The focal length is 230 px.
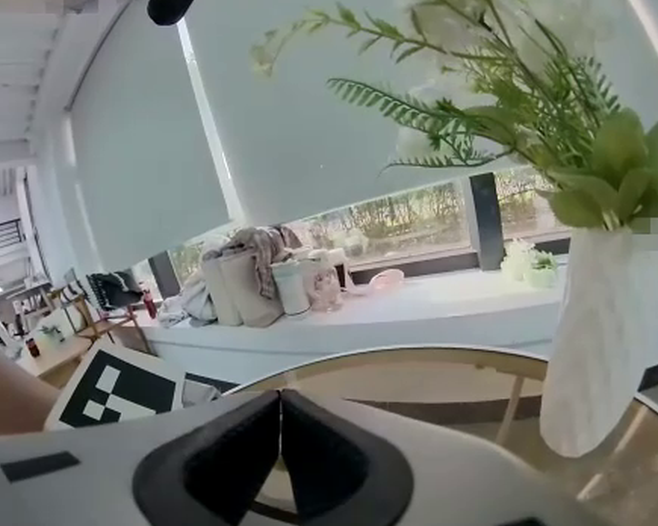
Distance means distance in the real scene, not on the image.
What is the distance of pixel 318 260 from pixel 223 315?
0.396 m

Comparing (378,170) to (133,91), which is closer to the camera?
(378,170)

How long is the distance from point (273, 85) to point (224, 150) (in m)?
0.307

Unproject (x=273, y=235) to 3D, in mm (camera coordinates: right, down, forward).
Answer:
(-184, -95, 747)

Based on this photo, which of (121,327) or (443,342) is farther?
(121,327)

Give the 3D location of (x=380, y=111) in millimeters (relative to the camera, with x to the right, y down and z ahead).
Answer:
(163, -440, 618)

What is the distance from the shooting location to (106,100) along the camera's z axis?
0.917m

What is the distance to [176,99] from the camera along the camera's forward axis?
2.548ft

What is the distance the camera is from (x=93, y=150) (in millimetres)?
1091

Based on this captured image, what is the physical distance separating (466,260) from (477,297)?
22.2cm

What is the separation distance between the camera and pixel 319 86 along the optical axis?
640 mm

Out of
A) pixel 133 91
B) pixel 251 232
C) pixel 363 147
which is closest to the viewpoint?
pixel 363 147

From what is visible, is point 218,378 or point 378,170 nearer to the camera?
point 378,170

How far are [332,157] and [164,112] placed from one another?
87.8 cm

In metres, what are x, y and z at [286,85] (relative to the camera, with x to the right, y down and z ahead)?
(-0.116, -0.601, 0.663)

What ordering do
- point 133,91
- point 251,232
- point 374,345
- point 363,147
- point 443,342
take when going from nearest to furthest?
point 443,342, point 374,345, point 363,147, point 251,232, point 133,91

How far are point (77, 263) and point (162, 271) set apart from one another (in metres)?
1.082

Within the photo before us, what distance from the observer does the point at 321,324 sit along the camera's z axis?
0.615 meters

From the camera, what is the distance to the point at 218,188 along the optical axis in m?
0.835

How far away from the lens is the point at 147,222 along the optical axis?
104.4 cm

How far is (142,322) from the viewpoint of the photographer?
105.1 centimetres

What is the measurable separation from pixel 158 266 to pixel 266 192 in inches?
39.31

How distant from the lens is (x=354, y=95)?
62.3cm
